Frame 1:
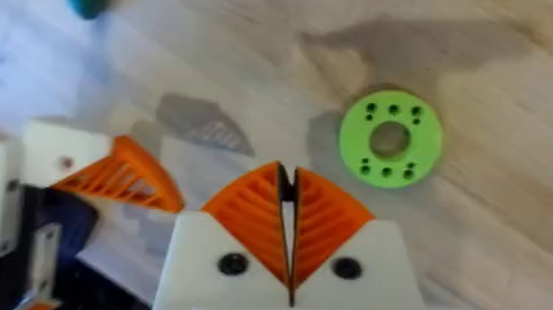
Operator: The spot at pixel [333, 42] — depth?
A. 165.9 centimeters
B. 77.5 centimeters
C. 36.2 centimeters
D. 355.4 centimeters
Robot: C
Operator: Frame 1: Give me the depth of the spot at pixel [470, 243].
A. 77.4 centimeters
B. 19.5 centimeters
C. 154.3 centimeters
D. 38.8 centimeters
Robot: D
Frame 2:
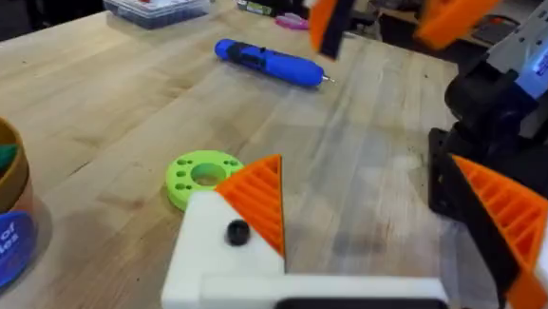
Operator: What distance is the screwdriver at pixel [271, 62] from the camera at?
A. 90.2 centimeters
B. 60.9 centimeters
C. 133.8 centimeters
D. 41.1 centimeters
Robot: B
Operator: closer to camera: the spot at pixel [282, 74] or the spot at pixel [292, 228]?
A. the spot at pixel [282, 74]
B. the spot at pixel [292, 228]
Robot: B
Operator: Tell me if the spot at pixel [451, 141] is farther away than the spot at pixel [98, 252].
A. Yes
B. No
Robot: A
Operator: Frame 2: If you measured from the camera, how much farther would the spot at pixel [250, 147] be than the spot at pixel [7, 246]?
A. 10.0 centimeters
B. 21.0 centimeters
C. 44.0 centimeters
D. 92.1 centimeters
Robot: B
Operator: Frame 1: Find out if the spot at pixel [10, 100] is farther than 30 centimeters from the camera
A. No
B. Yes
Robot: B
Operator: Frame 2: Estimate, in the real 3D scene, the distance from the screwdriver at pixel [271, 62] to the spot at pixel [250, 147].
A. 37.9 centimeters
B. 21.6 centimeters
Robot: B
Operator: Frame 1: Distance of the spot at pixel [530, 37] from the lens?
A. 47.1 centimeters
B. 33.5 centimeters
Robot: B
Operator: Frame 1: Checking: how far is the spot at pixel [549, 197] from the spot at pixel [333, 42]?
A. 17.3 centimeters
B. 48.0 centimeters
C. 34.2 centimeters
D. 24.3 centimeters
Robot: D
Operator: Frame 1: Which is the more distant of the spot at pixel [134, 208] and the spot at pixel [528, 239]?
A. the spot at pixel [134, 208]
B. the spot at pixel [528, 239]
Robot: A
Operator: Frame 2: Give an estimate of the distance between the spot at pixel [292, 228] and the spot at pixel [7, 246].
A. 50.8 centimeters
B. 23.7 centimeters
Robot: B
